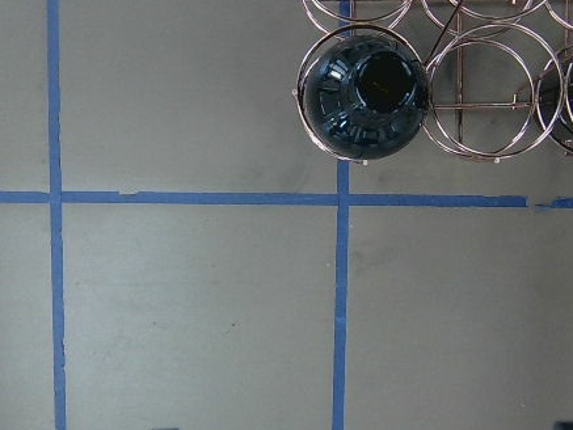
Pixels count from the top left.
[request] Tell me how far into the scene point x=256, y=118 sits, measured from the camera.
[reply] 51.1 cm
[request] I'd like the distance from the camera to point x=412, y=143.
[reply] 50.3 cm
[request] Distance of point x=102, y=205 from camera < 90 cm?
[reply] yep
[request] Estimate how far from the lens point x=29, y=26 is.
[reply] 51.8 cm
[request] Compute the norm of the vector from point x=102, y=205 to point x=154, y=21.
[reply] 16.0 cm
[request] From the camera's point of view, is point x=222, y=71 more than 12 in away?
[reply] yep
